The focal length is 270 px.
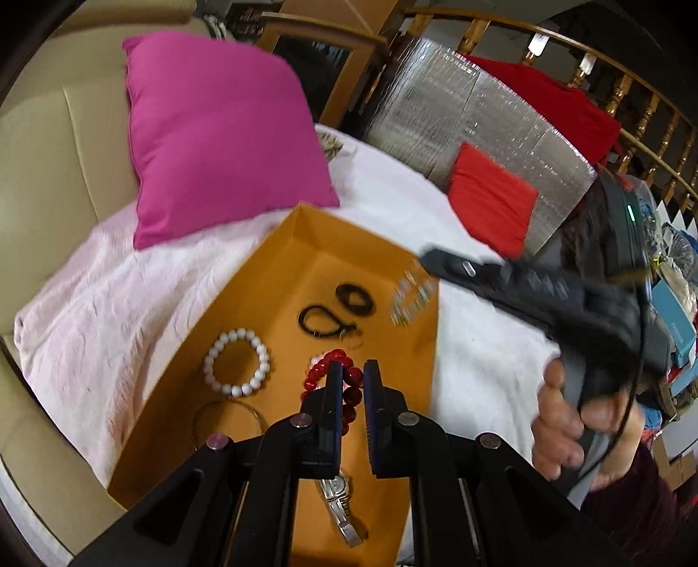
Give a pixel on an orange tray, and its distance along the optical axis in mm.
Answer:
(262, 271), 282 mm

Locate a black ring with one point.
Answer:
[356,299]

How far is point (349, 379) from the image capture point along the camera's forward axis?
4.52 inches

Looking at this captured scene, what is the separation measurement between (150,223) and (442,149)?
3.504ft

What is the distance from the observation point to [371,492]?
0.599 ft

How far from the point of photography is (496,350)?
0.376 metres

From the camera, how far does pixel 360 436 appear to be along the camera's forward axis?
0.212 m

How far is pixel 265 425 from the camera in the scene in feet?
0.623

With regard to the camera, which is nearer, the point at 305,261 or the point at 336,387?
the point at 336,387

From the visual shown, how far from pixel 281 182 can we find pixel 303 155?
8.0 cm

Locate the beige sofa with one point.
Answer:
[53, 144]

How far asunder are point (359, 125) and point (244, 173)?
2.791 ft

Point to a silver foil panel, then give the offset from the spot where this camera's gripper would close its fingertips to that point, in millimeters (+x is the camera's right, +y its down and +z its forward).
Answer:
(458,114), offset (439, -764, 683)

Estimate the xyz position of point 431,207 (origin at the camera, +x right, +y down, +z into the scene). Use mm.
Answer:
(214, -232, 642)

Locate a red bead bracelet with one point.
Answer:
[351,397]

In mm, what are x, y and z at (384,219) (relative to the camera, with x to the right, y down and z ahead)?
(83, -177, 590)

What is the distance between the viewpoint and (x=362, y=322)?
0.987 feet

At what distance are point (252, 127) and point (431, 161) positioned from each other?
905mm

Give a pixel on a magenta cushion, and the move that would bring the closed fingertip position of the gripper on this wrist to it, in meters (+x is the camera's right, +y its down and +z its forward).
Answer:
[218,140], offset (-0.157, -0.226, 0.126)

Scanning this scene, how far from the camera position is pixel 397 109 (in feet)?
2.832

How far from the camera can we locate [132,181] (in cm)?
24.8

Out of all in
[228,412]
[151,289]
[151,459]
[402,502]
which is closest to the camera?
[151,459]

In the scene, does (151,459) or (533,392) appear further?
(533,392)
